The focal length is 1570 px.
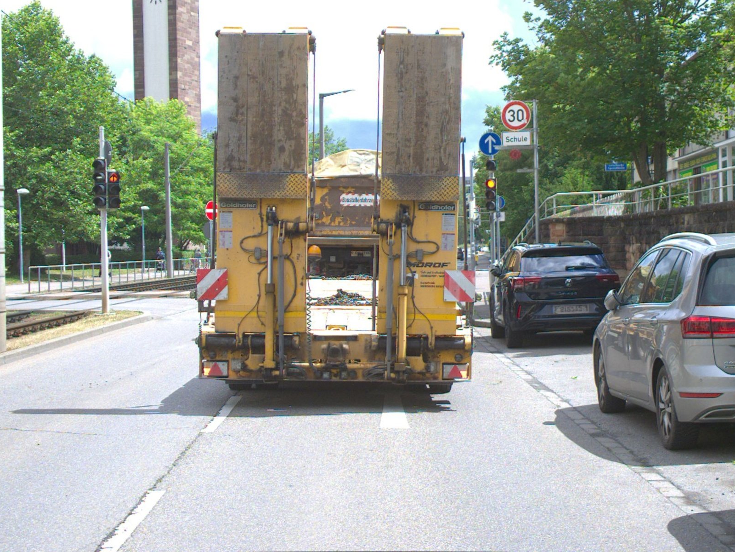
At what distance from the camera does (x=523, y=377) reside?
18.6 meters

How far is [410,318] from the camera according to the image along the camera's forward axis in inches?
559

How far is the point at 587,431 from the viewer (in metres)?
13.2

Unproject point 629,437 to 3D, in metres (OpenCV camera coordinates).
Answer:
(2.13, 1.30, 12.81)

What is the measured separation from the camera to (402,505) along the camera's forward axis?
31.2ft

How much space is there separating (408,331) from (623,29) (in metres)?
21.7

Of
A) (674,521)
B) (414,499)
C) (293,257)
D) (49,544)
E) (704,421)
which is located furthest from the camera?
(293,257)

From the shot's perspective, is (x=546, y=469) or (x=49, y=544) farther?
(x=546, y=469)

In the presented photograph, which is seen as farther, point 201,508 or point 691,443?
point 691,443

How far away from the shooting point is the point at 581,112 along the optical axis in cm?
3536

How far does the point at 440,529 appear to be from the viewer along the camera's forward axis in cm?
874

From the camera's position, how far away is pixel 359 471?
10849 millimetres

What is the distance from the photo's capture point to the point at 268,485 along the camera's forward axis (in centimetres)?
1016

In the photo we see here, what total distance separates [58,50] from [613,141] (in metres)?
45.0

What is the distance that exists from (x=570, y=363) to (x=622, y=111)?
15.0 m

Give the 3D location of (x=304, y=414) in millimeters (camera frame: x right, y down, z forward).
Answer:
(-573, 1259, 14437)

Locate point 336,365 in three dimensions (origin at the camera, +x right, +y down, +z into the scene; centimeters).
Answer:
(-29, 82, 1446)

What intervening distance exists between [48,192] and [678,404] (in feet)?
223

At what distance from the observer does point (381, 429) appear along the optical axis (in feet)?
43.4

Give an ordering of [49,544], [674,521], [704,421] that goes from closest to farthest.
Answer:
[49,544]
[674,521]
[704,421]

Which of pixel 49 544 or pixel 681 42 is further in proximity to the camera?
pixel 681 42

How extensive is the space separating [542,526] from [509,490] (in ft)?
4.65

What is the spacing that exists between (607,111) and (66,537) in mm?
26353
